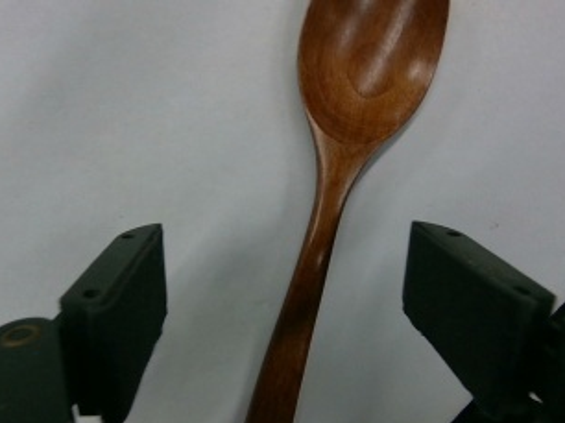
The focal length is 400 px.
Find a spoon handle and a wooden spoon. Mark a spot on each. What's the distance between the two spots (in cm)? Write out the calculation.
Spoon handle: at (276, 398), depth ≈ 11.6 cm
Wooden spoon: at (370, 45), depth ≈ 12.0 cm
Difference in the image plane ≈ 10.8 cm
Depth difference = 12.0 - 11.6 = 0.4 cm
Distance = sqrt(difference in the image plane^2 + depth difference^2) = sqrt(10.8^2 + 0.4^2) = 10.8 cm
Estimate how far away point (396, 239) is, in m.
0.13
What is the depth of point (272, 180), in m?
0.13
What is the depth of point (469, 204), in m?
0.13
